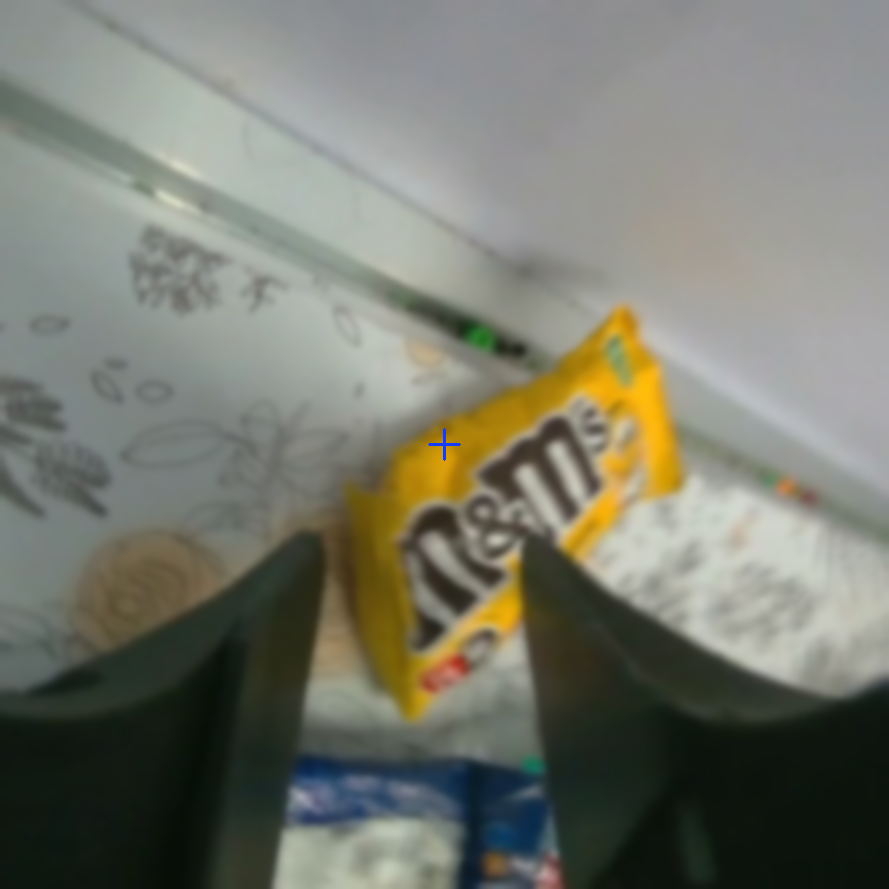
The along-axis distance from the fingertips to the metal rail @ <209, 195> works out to 6.6 cm.
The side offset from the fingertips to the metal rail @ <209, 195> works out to 4.6 cm to the left.
